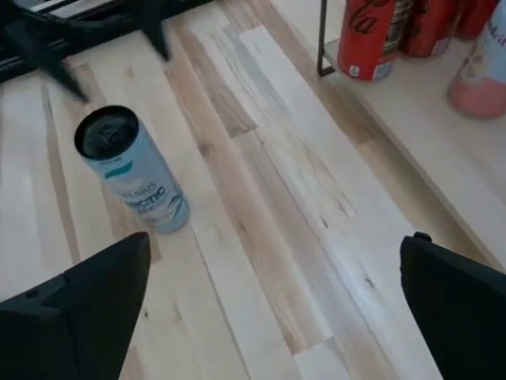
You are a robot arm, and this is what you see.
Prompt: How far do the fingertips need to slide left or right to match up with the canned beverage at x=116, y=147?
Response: left 11.9 centimetres

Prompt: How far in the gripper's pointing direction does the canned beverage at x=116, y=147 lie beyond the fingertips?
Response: roughly 17.9 centimetres

